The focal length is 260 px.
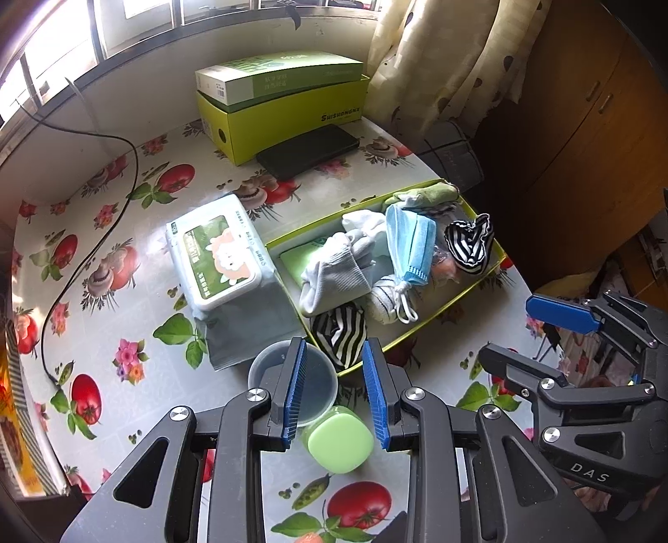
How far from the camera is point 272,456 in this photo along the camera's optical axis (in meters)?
0.209

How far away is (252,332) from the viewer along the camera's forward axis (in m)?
0.223

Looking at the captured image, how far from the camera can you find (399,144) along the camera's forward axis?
1.361ft

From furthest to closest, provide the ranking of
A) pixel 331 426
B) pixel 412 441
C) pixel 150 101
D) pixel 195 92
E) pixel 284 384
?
1. pixel 195 92
2. pixel 150 101
3. pixel 331 426
4. pixel 284 384
5. pixel 412 441

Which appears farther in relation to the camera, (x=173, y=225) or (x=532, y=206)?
(x=532, y=206)

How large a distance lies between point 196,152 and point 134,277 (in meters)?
0.243

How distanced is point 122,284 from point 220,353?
0.189 m

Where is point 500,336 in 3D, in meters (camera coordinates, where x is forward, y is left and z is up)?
(0.290, -0.229, -0.076)

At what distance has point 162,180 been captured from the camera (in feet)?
1.087

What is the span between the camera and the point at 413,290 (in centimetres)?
24.7

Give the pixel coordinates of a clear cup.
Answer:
[319,379]

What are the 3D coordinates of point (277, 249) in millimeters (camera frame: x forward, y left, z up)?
(279, 61, 34)

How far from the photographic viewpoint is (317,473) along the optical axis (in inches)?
8.12

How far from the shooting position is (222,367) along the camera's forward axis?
0.705ft

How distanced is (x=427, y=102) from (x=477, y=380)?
533mm

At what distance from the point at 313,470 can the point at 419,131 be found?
0.630 metres

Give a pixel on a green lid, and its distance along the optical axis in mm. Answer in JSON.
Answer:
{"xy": [337, 438], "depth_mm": 173}

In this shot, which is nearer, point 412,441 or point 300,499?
point 412,441

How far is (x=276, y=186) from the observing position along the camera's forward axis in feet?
1.127
